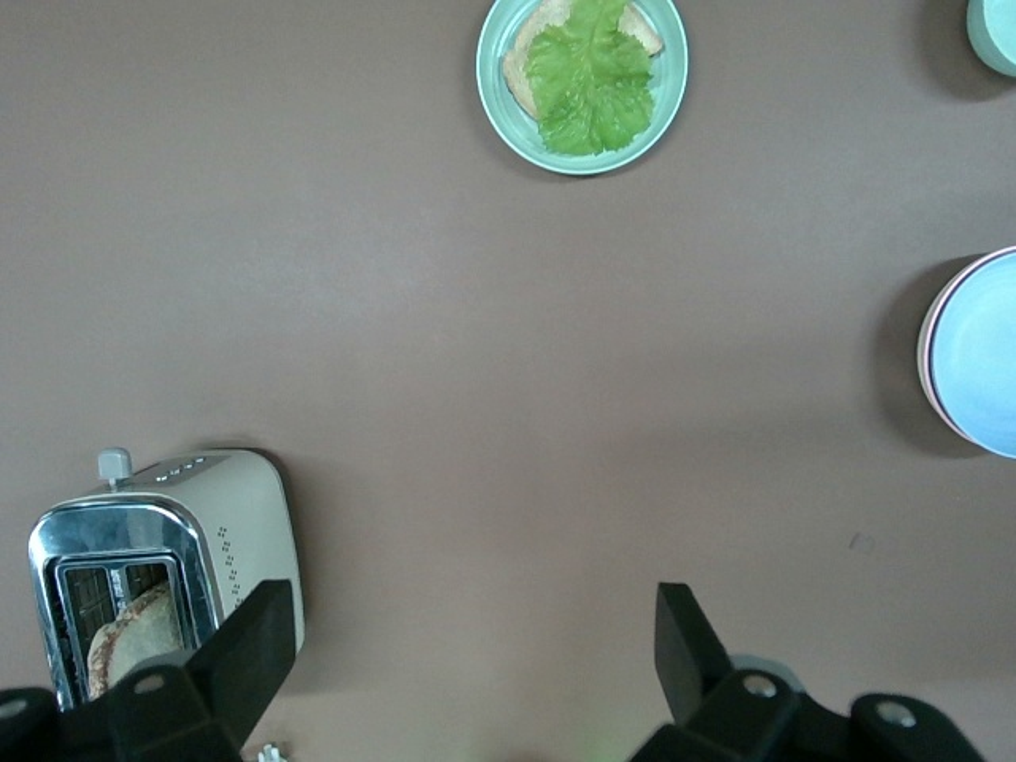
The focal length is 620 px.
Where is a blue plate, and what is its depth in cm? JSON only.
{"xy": [985, 357], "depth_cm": 60.0}
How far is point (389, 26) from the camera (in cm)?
59.4
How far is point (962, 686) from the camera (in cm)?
66.8
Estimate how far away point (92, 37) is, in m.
0.60
